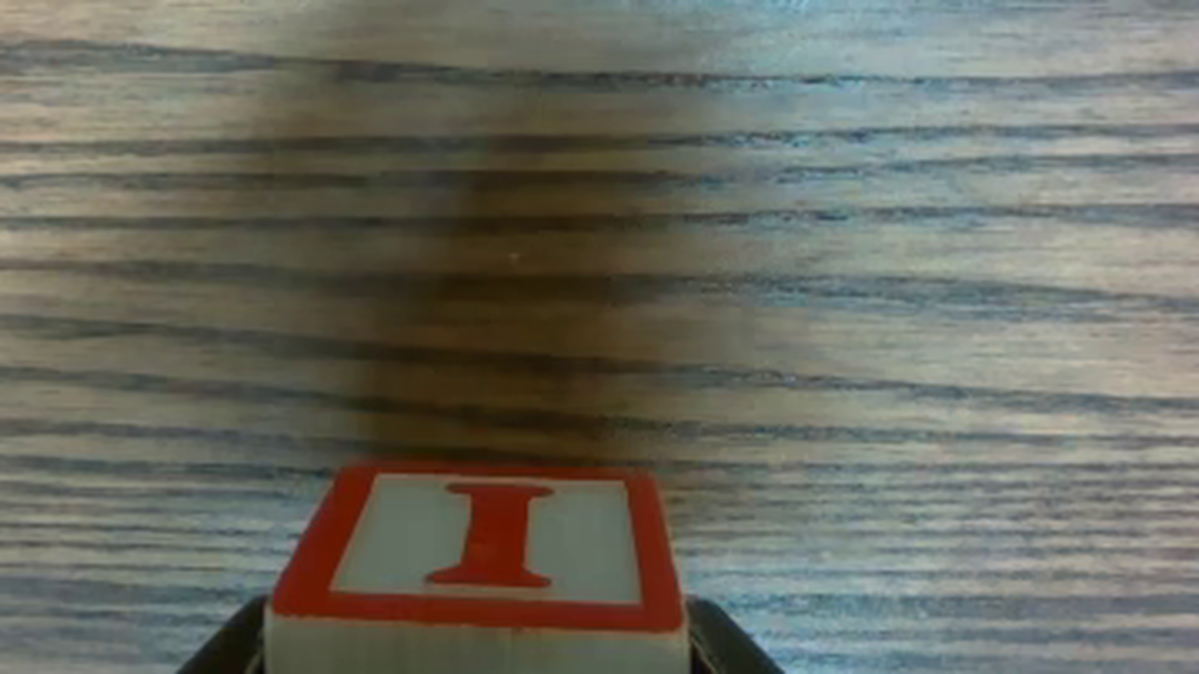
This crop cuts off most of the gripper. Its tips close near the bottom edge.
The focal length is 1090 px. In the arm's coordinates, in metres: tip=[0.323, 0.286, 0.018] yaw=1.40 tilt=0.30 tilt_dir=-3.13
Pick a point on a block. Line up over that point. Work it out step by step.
Block: pixel (475, 618)
Going straight down, the gripper lands at: (475, 660)
Gap right in the picture ≈ 0.000 m
Gap up in the picture ≈ 0.011 m
Picture right, in the arm's axes = (cos(yaw), sin(yaw)) = (cos(1.40), sin(1.40)) = (0.170, 0.985)
Picture up, in the arm's axes = (-sin(yaw), cos(yaw)) = (-0.985, 0.170)
Move = gap right * picture right + gap up * picture up = 0.000 * (0.170, 0.985) + 0.011 * (-0.985, 0.170) = (-0.011, 0.002) m
New position = tip + move = (0.323, 0.286) + (-0.011, 0.002) = (0.312, 0.288) m
Length of the move = sqrt((-0.011)^2 + 0.002^2) = 0.011 m
Lined up before moving (within 0.02 m)? 0.011 < 0.02, so yes
